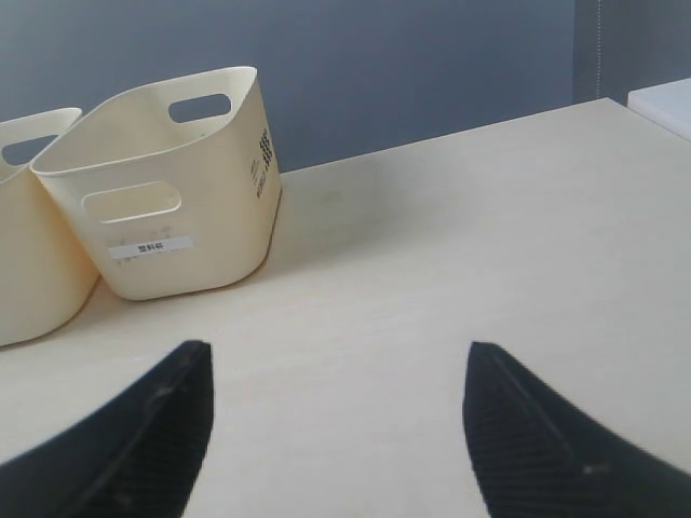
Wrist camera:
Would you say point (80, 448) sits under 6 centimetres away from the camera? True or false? False.
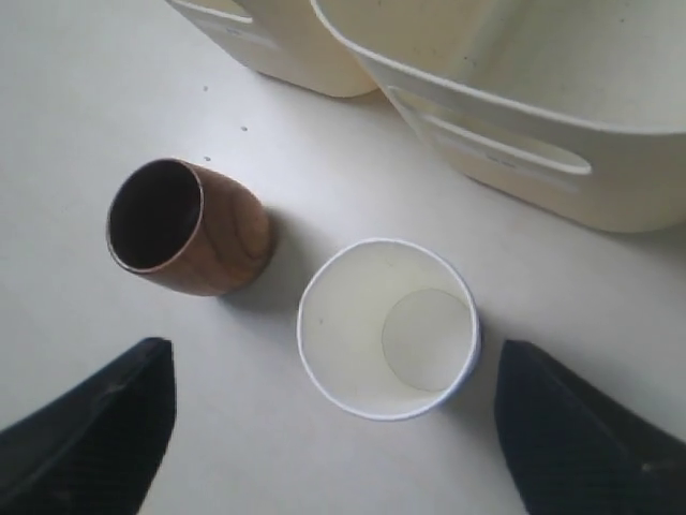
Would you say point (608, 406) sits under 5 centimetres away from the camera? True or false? False.
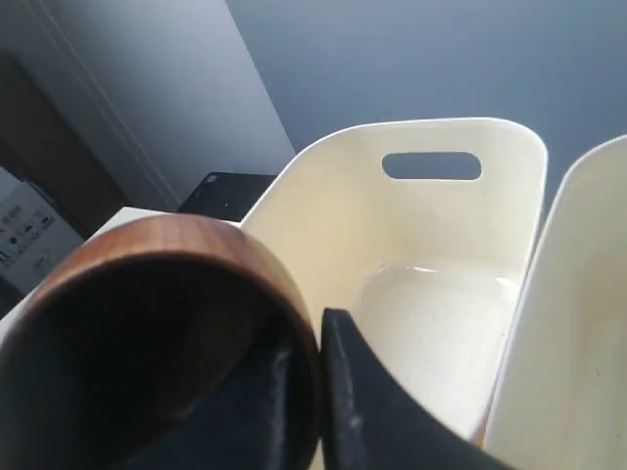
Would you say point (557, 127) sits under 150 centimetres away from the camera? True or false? True.
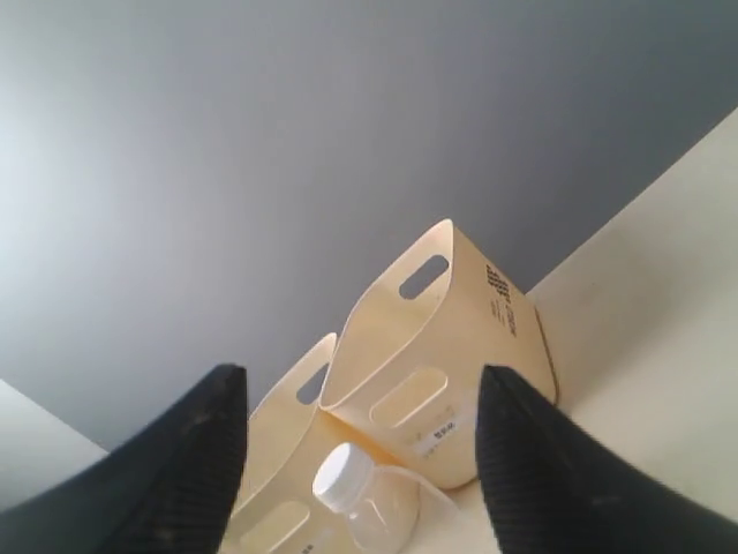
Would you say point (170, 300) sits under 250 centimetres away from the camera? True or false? True.
